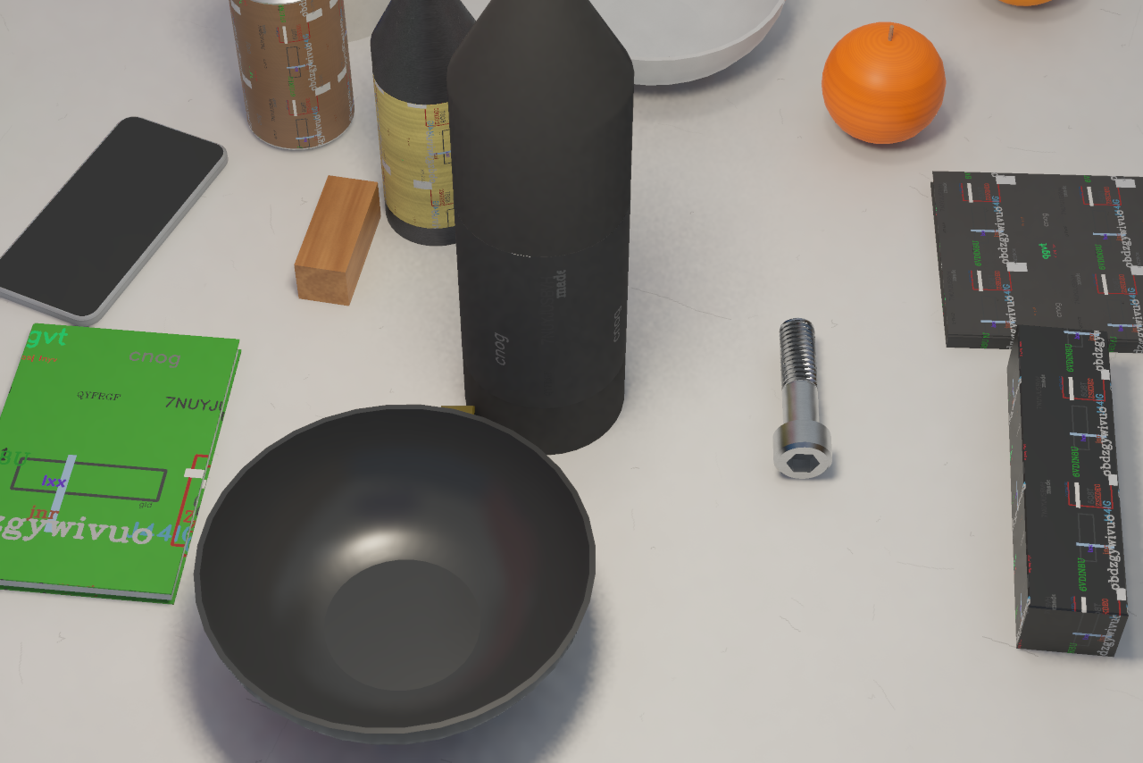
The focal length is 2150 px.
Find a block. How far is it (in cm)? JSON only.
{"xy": [337, 240], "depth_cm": 121.9}
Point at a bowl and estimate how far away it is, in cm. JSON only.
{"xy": [395, 573], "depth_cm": 110.1}
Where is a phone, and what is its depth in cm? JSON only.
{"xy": [108, 220], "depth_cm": 125.7}
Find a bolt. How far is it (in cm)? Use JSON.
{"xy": [800, 406], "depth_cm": 114.5}
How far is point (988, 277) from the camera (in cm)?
122.5
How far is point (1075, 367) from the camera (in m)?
1.145
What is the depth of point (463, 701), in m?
1.045
